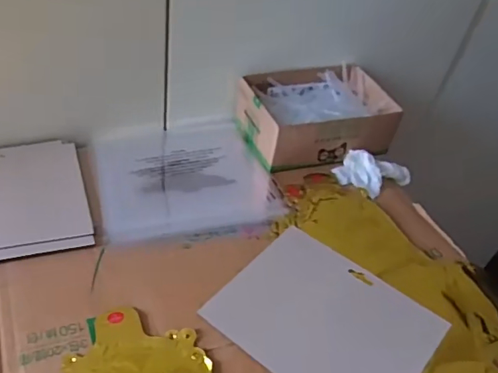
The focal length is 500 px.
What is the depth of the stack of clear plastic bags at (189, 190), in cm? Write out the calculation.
Edge pixels: (99, 195), (268, 172)
True size ≈ 21.7 cm
Size in pixels = √((268 - 99)² + (195 - 172)²) = 171 px
Depth = focal length × true size / size in pixels = 500 × 21.7 / 171 = 63.5 cm
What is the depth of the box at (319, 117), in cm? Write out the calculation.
Edge pixels: (239, 127), (401, 107)
True size ≈ 21.9 cm
Size in pixels = √((401 - 239)² + (127 - 107)²) = 163 px
Depth = focal length × true size / size in pixels = 500 × 21.9 / 163 = 67.2 cm
